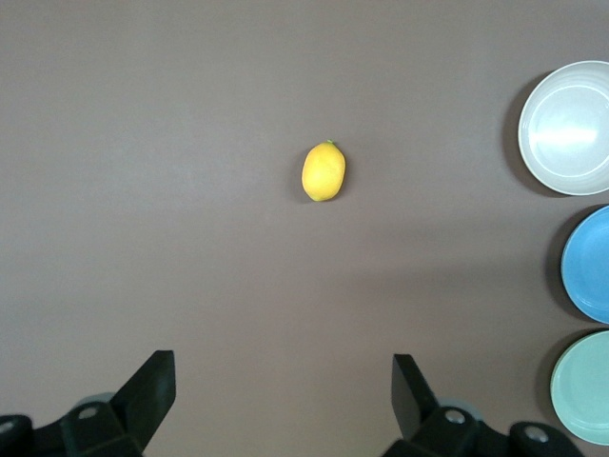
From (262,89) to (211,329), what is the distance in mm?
401

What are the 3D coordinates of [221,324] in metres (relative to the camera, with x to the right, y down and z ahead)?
(-0.145, 0.154, 0.618)

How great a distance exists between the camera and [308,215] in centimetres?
59.6

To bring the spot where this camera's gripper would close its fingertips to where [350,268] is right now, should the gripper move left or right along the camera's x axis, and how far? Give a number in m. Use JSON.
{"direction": "right", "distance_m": 0.081}

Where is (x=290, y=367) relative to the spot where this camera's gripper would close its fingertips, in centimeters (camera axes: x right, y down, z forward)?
(-1.8, 16.6, 46.0)

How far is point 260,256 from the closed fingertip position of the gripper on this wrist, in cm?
44.6

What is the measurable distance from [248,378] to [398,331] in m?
0.266

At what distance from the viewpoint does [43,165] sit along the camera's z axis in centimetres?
59.4

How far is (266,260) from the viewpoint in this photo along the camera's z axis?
606 mm

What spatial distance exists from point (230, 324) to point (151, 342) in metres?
0.140

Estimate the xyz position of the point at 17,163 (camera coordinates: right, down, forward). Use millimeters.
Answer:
(-471, -113, 594)

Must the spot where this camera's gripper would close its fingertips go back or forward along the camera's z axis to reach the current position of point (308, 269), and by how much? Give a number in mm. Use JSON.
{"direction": "forward", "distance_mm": 442}

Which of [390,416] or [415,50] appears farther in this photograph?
[390,416]

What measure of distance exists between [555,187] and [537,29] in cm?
24.2

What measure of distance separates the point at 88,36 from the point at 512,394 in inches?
35.62

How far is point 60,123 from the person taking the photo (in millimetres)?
586

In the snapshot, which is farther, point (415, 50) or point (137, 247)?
point (137, 247)

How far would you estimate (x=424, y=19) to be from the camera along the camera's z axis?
1.841ft

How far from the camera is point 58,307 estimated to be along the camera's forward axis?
0.620m

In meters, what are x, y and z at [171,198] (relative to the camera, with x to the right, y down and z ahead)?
(-0.220, -0.055, 0.597)

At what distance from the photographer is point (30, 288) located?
2.025 feet

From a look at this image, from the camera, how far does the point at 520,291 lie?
1.982ft

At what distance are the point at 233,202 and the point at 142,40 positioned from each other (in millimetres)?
288

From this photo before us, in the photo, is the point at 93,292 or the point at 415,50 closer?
the point at 415,50

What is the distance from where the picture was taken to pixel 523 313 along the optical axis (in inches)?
23.93
